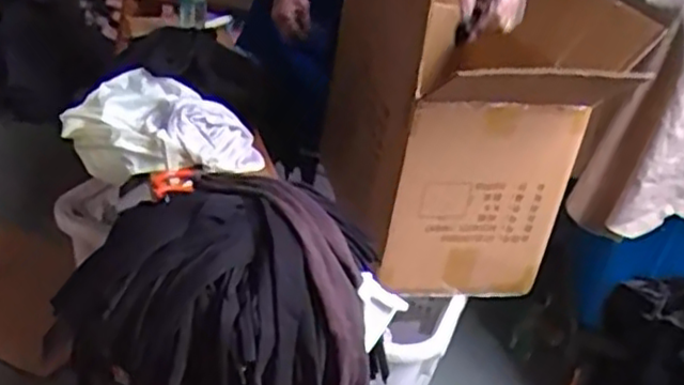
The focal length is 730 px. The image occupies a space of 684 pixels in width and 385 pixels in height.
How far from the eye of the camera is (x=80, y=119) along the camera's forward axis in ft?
3.337

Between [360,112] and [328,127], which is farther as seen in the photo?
[328,127]

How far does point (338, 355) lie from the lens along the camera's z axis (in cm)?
73.7

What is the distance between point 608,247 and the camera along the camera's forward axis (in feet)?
4.206

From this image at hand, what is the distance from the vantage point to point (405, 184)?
96.5 cm

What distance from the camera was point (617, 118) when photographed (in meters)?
1.149

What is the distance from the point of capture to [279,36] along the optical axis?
1.469 m

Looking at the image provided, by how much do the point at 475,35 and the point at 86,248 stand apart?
689 millimetres

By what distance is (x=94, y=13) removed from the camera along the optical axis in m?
2.661

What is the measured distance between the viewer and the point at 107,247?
77.9 cm

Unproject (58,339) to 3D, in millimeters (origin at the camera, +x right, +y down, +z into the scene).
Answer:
(-295, 153, 759)

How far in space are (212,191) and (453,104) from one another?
1.081ft

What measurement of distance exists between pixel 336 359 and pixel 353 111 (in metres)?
0.591

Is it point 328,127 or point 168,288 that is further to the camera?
point 328,127

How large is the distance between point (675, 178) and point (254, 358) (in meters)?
0.771

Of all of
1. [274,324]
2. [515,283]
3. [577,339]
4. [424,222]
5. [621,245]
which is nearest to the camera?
[274,324]

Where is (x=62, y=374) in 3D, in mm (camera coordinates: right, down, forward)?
(-517, 337, 1350)

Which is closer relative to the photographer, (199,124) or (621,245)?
(199,124)

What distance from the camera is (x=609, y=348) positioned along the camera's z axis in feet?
4.479

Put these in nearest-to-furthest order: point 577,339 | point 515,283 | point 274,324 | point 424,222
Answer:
point 274,324, point 424,222, point 515,283, point 577,339

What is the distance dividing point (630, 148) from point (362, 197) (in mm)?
432

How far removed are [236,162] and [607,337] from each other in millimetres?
791

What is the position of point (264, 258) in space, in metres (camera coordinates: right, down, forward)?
(-0.078, 0.066, 0.731)
